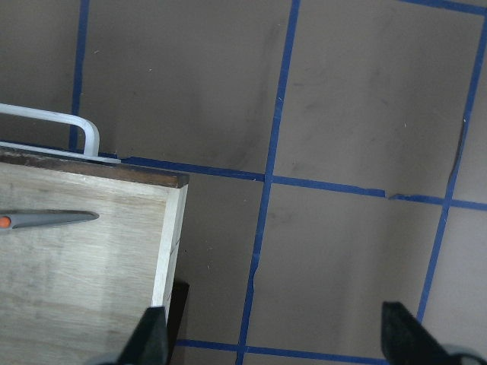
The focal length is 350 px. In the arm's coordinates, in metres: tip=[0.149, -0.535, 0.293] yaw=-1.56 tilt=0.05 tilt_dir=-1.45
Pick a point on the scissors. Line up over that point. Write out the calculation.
Scissors: at (12, 220)
Going straight down, the gripper lands at: (245, 206)
Error right in the picture: about -0.219 m
Error up in the picture: about 0.014 m (as if seen from straight overhead; perspective puts the point's pixel below the landing spot)
Picture right, in the arm's axes = (cos(yaw), sin(yaw)) = (cos(-1.56), sin(-1.56)) = (0.011, -1.000)
Picture up, in the arm's axes = (-sin(yaw), cos(yaw)) = (1.000, 0.011)
Move = error right * picture right + error up * picture up = -0.219 * (0.011, -1.000) + 0.014 * (1.000, 0.011) = (0.012, 0.219) m
New position = tip + move = (0.149, -0.535) + (0.012, 0.219) = (0.161, -0.316) m
Length of the move = sqrt(0.012^2 + 0.219^2) = 0.219 m
Lined up to begin with (within 0.02 m)? 0.219 >= 0.02, so no
